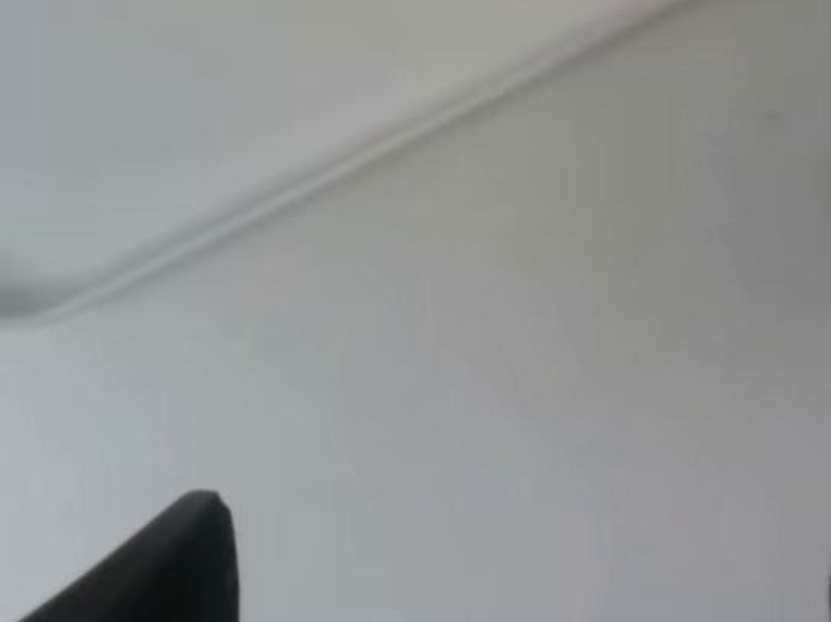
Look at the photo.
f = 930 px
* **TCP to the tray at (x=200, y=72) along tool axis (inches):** 4
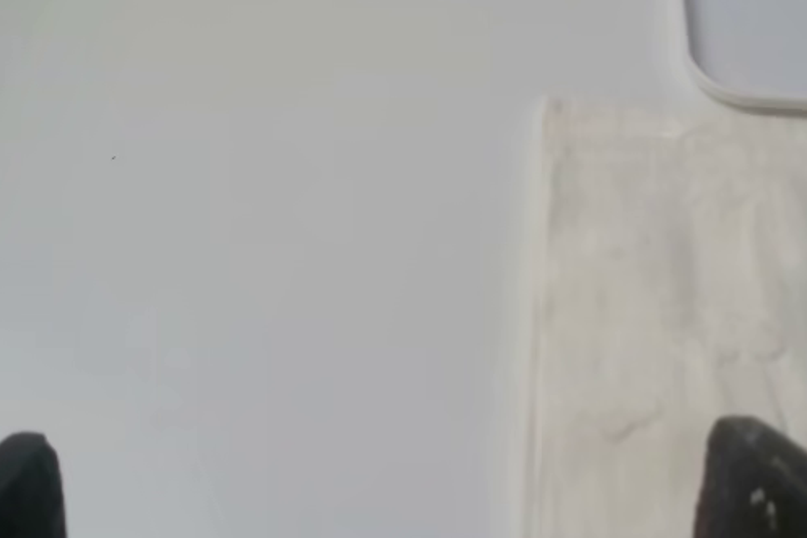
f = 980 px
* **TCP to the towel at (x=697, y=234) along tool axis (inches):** 13
